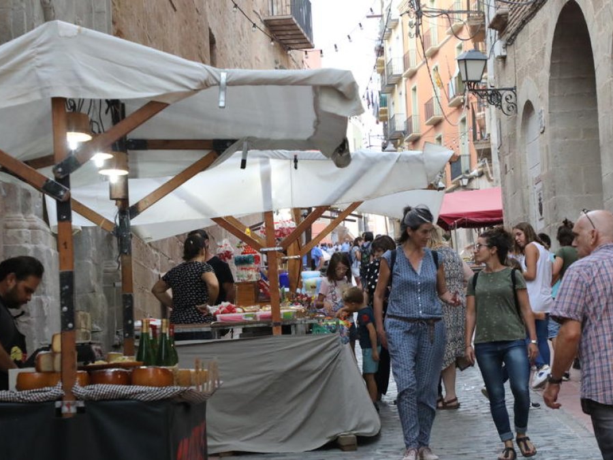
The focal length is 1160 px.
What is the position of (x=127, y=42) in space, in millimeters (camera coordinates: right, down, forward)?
(-827, -863, 5355)

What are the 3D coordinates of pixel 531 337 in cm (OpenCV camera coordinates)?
(156, 74, 806)

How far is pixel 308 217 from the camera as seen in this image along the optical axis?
36.2ft

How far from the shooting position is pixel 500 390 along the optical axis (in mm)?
7830

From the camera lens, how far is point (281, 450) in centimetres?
861

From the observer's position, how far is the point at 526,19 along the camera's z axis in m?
18.9

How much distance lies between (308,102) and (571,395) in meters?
5.12

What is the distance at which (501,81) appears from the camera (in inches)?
855

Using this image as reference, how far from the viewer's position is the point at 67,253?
17.4 feet

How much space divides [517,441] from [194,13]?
15.4 m

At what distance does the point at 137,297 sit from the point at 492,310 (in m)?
8.38

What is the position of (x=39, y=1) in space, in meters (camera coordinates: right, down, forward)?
(-2.47, -2.11, 10.73)

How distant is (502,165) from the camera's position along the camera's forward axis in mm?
21991

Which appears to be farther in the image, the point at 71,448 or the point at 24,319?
the point at 24,319

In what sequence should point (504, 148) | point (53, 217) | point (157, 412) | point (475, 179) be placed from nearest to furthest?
point (157, 412), point (53, 217), point (504, 148), point (475, 179)

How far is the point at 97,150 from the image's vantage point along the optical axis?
540 cm

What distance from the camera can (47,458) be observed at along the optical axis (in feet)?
16.8

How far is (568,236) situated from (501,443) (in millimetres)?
3625

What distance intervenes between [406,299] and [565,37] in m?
10.5

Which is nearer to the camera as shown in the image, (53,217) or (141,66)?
(141,66)

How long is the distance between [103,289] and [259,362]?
5.15 meters

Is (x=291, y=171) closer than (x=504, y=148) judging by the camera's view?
Yes

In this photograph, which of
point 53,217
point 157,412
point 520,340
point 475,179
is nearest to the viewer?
point 157,412
